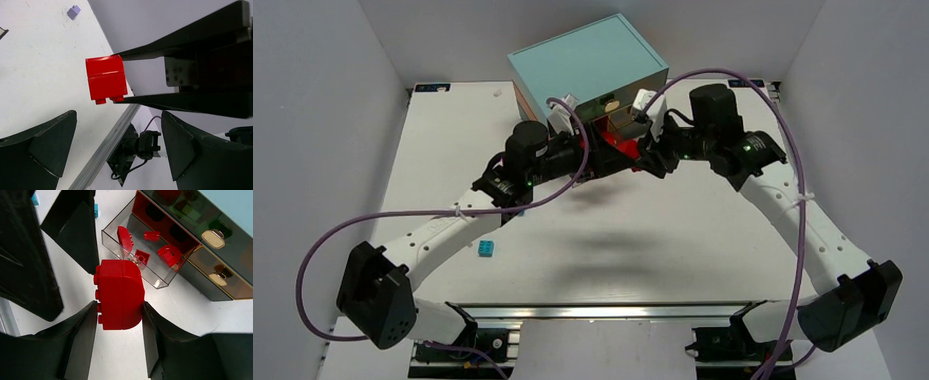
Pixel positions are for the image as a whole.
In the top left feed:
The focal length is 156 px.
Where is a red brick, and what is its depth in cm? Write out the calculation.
Pixel: (106, 79)
Endpoints: (103, 57), (109, 97)
Apparent span = sqrt((109 - 103)**2 + (97 - 57)**2) = 40 px
Physical span ~ 3.6 cm
Distance from the camera = focal length * physical span / apparent span = 156 * 3.6 / 40 = 14.0 cm
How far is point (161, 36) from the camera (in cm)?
61.3
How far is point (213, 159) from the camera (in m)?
0.061
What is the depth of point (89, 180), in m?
0.425
